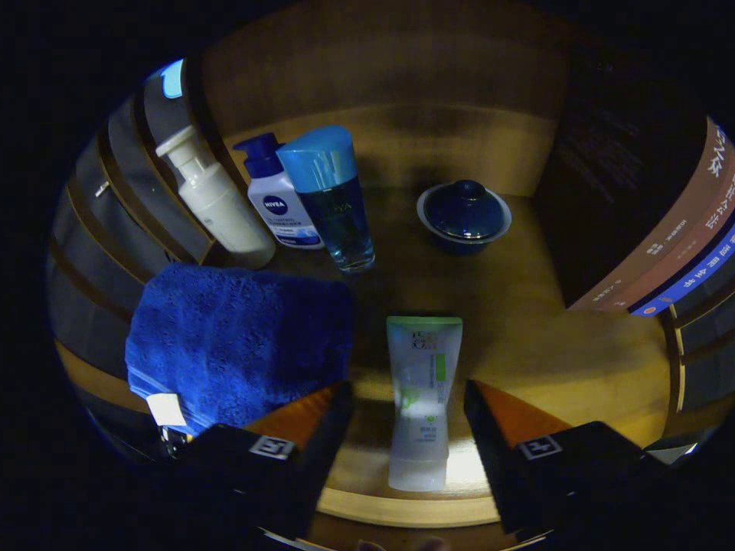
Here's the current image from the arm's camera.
Input: depth of the point at (259,416)
Measure in cm.
Output: 10.7 centimeters.
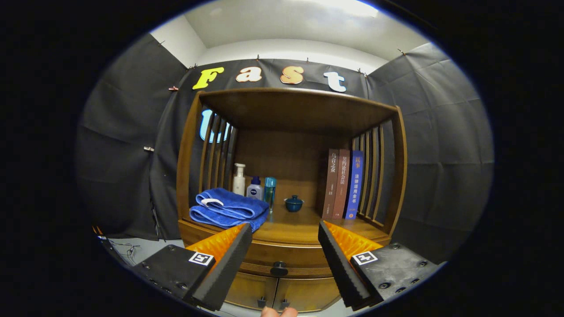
Input: depth of the point at (275,156)
Measure in cm.
Output: 63.2 centimeters.
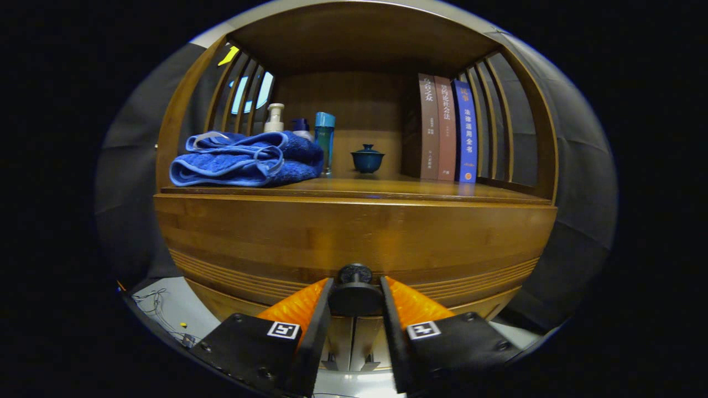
Input: depth of the point at (254,293)
Measure in cm.
Output: 14.0 centimeters.
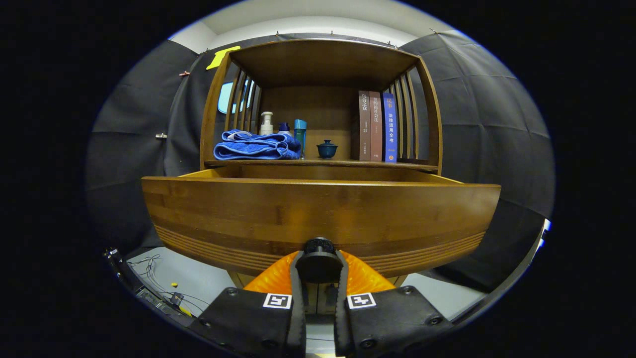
Input: depth of the point at (317,271)
Measure in cm.
Output: 10.4 centimeters.
